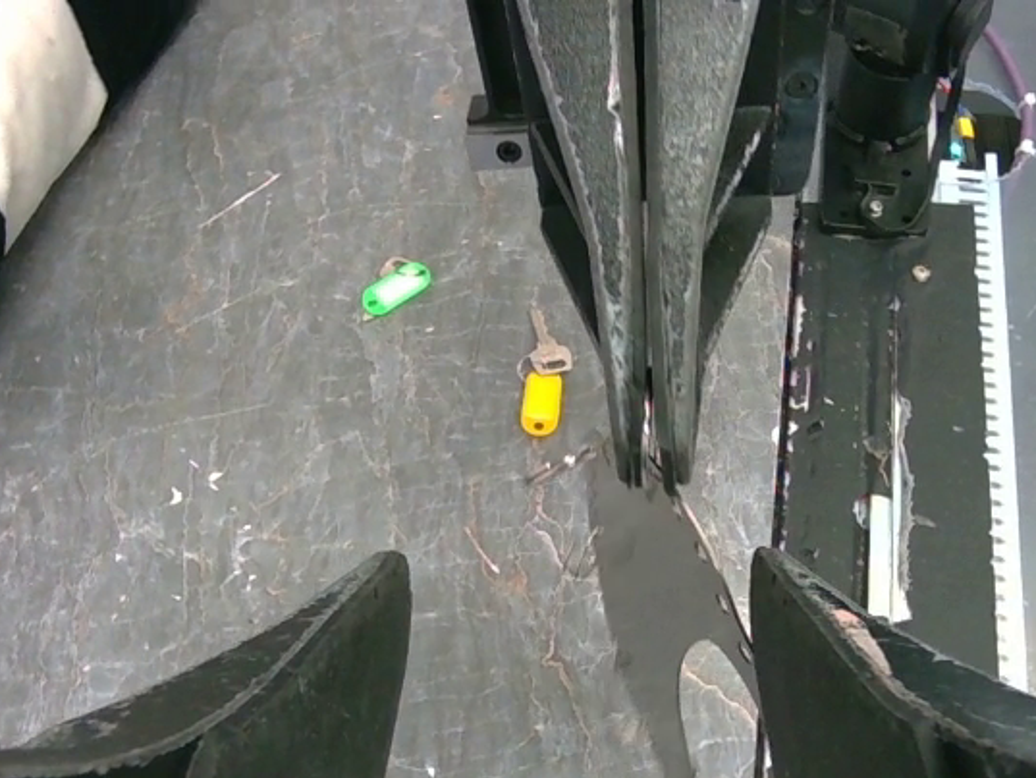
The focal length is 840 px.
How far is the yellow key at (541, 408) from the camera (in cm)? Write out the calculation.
Physical size ~ 3.9 cm
Opposite edges: (539, 437), (544, 375)
Apparent size = sqrt((544 - 539)**2 + (437 - 375)**2) = 62 px
Distance = focal length * physical size / apparent size = 840 * 3.9 / 62 = 52.8 cm
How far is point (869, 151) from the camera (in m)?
0.554
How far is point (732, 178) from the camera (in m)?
0.154
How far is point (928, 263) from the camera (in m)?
0.529
